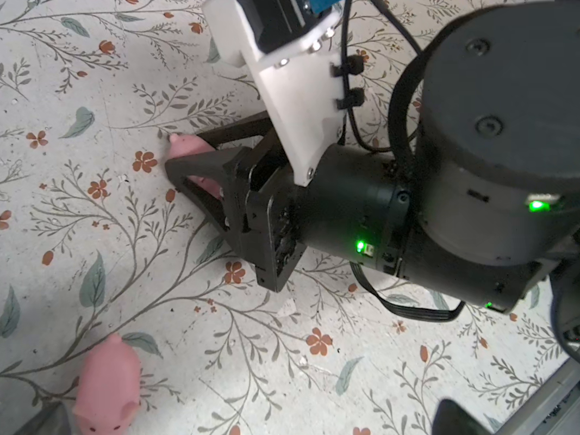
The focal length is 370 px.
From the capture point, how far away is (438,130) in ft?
0.391

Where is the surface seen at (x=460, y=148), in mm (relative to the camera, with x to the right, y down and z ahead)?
(50, -19, 115)

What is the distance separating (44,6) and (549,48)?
31.0 cm

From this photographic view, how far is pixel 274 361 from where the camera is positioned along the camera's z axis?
241mm

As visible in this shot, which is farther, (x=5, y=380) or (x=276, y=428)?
(x=276, y=428)

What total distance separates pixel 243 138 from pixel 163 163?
0.206ft

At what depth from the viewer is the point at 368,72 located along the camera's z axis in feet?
1.218

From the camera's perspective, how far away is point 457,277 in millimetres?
183

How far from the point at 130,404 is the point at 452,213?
6.76 inches

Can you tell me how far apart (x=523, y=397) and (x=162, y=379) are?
28.1cm

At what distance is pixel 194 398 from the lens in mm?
214

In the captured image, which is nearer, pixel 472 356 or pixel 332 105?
pixel 332 105

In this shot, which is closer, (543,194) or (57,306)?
(543,194)

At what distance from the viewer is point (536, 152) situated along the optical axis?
0.363 ft

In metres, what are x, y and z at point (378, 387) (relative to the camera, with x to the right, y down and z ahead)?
(0.059, 0.111, 0.265)

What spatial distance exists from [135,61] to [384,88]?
9.20 inches

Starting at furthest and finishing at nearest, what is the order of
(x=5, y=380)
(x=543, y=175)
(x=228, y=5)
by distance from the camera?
(x=5, y=380), (x=228, y=5), (x=543, y=175)

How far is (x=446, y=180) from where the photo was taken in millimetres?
128

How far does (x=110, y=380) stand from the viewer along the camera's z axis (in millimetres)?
178

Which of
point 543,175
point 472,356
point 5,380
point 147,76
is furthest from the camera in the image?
point 472,356

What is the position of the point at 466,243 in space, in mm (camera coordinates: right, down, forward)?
(65, 9, 145)

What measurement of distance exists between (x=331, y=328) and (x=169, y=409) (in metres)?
0.118

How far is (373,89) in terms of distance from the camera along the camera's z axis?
14.37 inches
